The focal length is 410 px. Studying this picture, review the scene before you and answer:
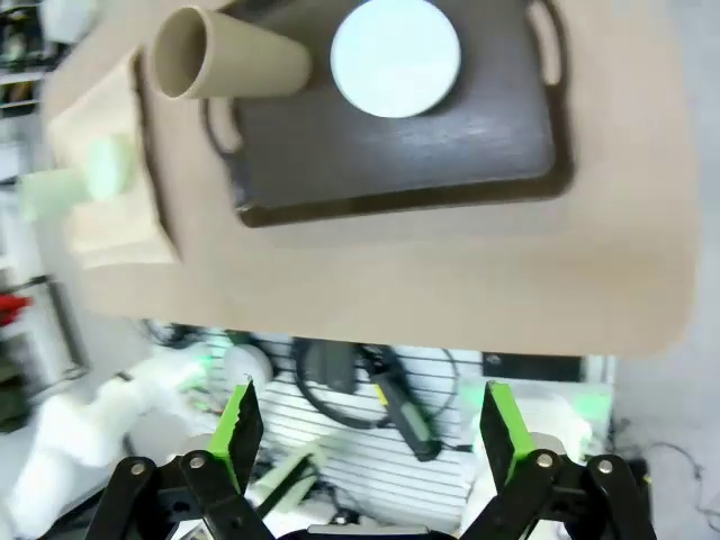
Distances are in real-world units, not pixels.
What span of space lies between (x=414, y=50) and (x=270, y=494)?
2.288 ft

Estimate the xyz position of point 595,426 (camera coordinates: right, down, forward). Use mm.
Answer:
(351, 222, 515)

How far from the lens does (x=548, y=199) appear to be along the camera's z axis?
337mm

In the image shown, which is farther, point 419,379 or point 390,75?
point 419,379

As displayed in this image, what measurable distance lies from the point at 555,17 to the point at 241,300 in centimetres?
52.6

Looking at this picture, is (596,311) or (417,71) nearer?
(417,71)

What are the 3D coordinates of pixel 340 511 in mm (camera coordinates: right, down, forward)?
(-46, 518, 810)

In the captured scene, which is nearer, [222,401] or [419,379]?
[419,379]

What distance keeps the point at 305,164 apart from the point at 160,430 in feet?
10.151

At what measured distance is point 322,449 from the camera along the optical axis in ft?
2.737

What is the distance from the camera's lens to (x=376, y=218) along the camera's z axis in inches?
17.33

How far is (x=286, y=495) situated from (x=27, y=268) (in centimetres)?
403.0

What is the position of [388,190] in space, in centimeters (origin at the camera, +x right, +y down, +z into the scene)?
(2.9, -9.1, 41.8)

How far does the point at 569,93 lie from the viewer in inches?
12.21

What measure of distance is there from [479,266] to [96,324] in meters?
3.347

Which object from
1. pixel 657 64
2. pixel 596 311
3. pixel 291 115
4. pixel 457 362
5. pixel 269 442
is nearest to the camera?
pixel 657 64

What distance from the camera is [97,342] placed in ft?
9.668

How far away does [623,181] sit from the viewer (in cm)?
31.1

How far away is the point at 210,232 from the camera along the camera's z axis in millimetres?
568

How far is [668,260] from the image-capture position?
0.309 meters

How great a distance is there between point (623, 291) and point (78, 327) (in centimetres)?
401.4

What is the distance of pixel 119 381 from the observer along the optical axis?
0.791 metres

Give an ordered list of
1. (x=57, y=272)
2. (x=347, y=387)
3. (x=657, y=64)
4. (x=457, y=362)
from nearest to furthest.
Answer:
1. (x=657, y=64)
2. (x=457, y=362)
3. (x=347, y=387)
4. (x=57, y=272)
